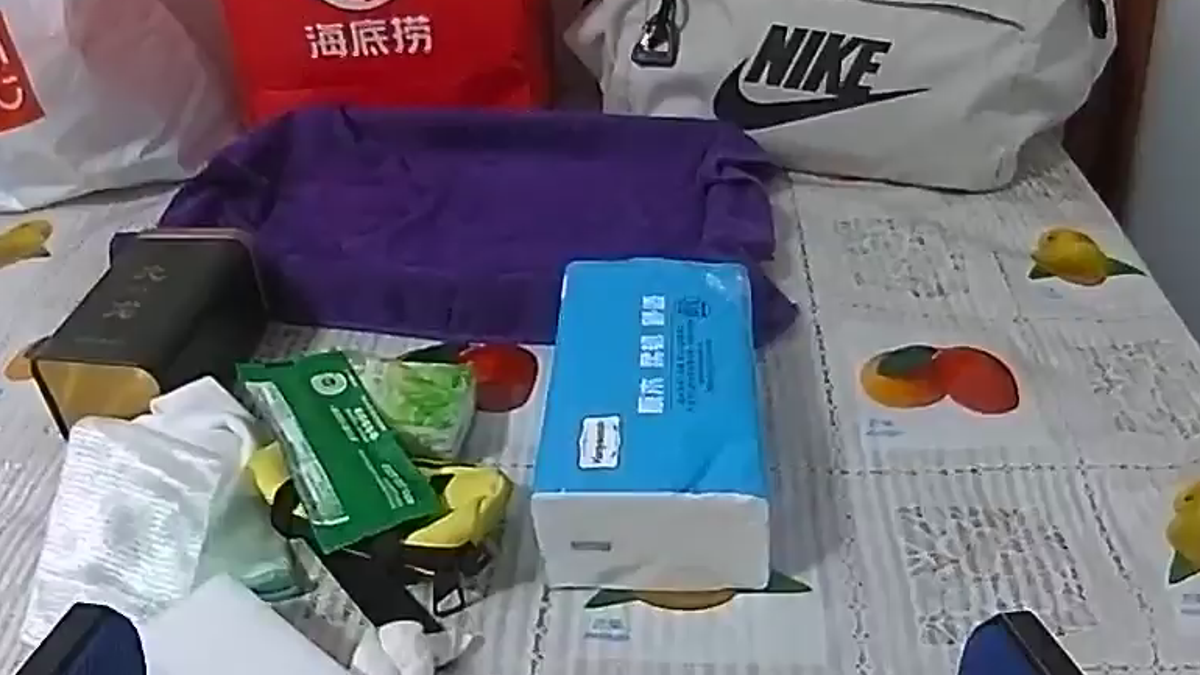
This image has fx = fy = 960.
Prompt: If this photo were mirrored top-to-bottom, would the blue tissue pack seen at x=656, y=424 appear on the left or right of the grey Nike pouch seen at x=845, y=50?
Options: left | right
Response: left

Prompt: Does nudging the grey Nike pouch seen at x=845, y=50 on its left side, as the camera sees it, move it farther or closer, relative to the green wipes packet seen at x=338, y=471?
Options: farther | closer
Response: farther

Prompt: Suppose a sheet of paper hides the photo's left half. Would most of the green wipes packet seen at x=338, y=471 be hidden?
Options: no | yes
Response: yes

